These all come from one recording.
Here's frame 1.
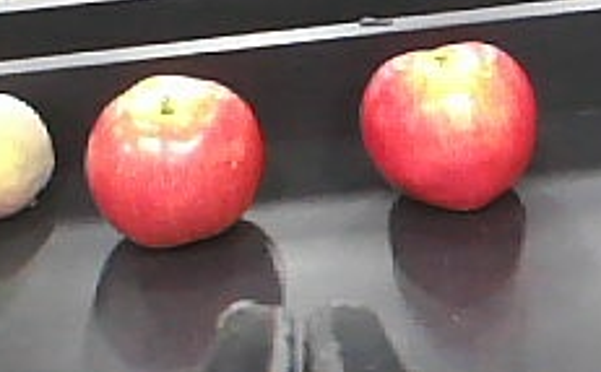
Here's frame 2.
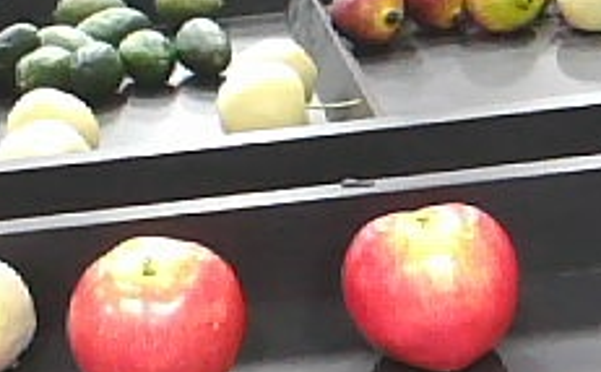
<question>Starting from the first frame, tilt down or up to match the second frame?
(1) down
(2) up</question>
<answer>2</answer>
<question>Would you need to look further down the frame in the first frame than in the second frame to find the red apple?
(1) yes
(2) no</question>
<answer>2</answer>
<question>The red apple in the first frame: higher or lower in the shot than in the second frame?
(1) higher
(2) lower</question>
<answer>1</answer>
